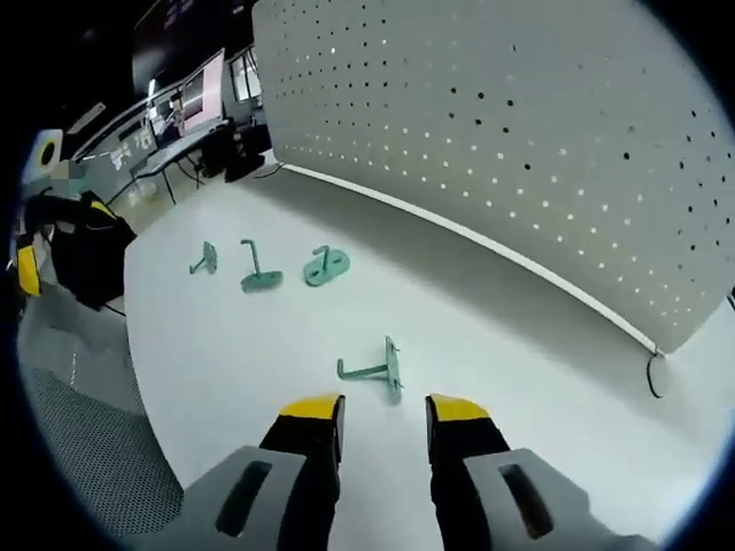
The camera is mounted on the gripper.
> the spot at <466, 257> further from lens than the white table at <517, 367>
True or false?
True.
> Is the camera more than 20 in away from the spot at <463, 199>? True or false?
False.
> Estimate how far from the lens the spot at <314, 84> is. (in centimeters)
23.5 cm.
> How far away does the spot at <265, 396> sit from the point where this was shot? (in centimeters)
14.9 cm.
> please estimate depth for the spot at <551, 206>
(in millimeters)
168 mm.
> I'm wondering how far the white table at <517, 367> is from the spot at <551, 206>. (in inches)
5.5 in.
